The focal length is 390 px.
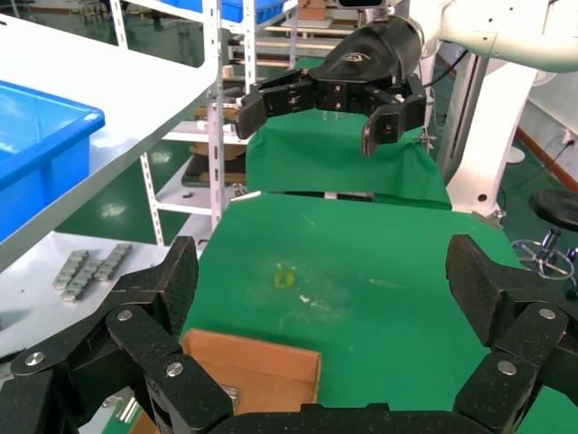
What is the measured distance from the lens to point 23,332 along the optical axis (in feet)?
2.330

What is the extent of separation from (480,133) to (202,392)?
6.504 feet

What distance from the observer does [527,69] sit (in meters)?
1.595

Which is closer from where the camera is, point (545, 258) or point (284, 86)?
point (284, 86)

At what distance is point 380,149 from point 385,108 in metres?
1.131

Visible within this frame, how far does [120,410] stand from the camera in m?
0.463

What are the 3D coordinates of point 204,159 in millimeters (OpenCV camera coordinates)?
(-454, -308, 2125)

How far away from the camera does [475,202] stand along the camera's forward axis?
77.35 inches

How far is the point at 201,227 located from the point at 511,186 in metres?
2.276

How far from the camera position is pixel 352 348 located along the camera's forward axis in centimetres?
56.7

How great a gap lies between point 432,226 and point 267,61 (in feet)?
6.756

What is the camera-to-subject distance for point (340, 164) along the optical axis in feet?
4.666

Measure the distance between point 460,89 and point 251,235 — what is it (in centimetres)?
143.9

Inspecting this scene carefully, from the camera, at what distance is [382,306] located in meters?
0.640

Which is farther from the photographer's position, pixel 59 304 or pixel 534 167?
pixel 534 167

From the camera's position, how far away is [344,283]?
2.243 feet

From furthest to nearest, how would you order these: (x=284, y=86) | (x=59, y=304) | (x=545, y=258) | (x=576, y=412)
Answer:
1. (x=545, y=258)
2. (x=59, y=304)
3. (x=576, y=412)
4. (x=284, y=86)

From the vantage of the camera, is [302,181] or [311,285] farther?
[302,181]

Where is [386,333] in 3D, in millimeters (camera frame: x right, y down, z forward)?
(149, 177, 594)

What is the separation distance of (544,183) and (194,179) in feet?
8.531

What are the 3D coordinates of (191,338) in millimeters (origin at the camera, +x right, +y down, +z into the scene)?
(-126, 158, 510)

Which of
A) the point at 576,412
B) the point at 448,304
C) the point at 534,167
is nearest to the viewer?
the point at 576,412

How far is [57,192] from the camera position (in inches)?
13.65
